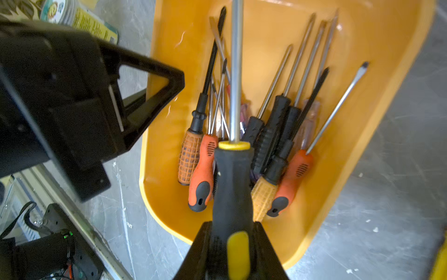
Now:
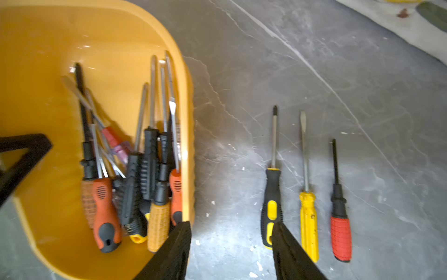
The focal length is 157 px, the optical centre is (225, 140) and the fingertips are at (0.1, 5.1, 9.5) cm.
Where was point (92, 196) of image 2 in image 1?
[196, 150]
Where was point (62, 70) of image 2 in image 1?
[212, 10]
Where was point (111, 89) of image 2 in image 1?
[248, 43]
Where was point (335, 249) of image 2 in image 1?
out of view
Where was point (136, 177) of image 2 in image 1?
[254, 145]
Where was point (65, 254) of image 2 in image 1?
[163, 199]
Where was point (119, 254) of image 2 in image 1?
[203, 217]
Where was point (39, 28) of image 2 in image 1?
out of view
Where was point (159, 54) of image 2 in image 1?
[324, 11]
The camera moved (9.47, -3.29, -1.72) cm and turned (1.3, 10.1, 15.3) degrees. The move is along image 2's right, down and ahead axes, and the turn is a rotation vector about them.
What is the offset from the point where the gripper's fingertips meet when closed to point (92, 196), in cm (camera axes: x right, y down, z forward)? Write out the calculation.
Match in image 1: (196, 150)
Lens distortion: small
Corrected for the turn = (196, 150) rotated by (-1.3, -10.1, -15.3) degrees = (171, 166)
Shift in x = 171 - 92 = 79 px
Pixels from centre = 171 - 225 = -54 px
Depth = (focal length · move right - pixels from centre · move ahead) / shift = (157 · 9.47 - (-54) · (-1.72)) / 79 = (1486.79 - 92.88) / 79 = 1393.91 / 79 = 17.6 cm
Right of the camera ≈ -15.0 cm
Down from the camera ≈ 5.9 cm
From the fingertips = (right, down, depth) - fingertips = (-15.0, 5.9, 17.6) - (0.1, 5.1, 9.5) = (-15.1, 0.8, 8.1) cm
Is that point where the fingertips would close? no
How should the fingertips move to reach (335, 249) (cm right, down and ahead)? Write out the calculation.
Match in image 1: out of view, so can't triangulate
Depth ≈ 17.1 cm
Right of the camera ≈ 11.9 cm
Down from the camera ≈ 11.1 cm
From the fingertips = (right, down, depth) - fingertips = (11.9, 11.1, 17.1) - (0.1, 5.1, 9.5) = (11.8, 6.0, 7.6) cm
Is that point where the fingertips would close? no
